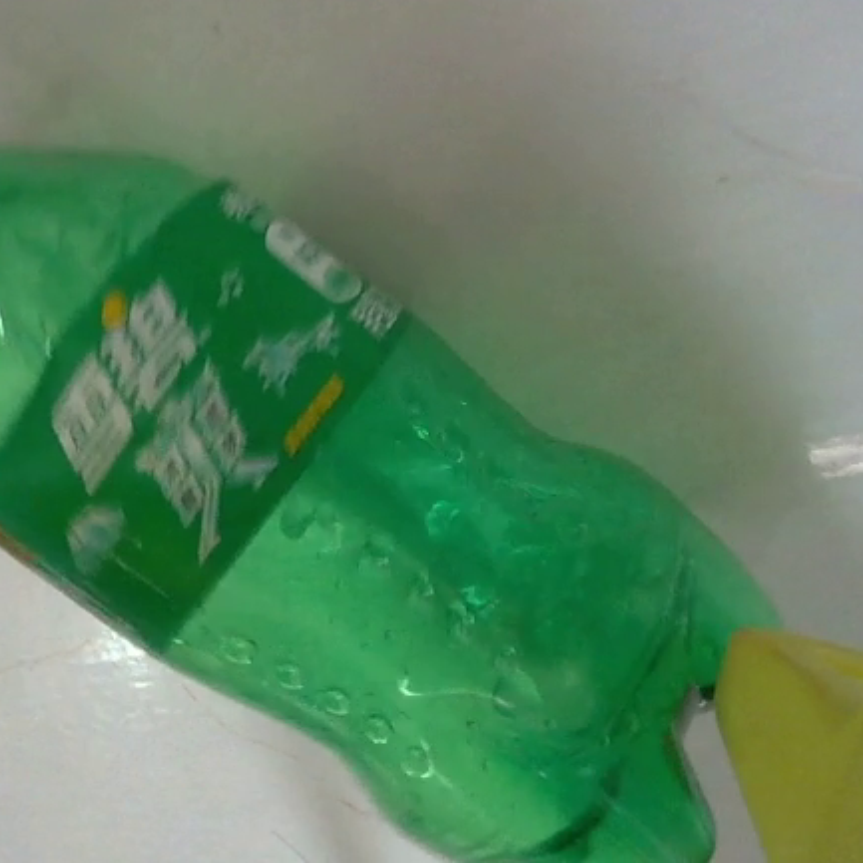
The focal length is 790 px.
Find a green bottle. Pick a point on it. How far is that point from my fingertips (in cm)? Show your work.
Where the fingertips would meet: pixel (340, 664), depth ~ 9.4 cm
Green bottle: pixel (202, 425), depth ~ 8.8 cm
Forward = object depth - fingertip depth = 8.8 - 9.4 = -0.6 cm
Right of the fingertips ~ -1.6 cm
Down from the fingertips ~ -2.9 cm
Distance = sqrt(forward**2 + right**2 + down**2) = sqrt((-0.6)**2 + (-1.6)**2 + (-2.9)**2) = 3.4 cm
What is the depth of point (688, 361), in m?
0.123
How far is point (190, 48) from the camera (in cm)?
13.1
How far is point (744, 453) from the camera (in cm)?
12.4
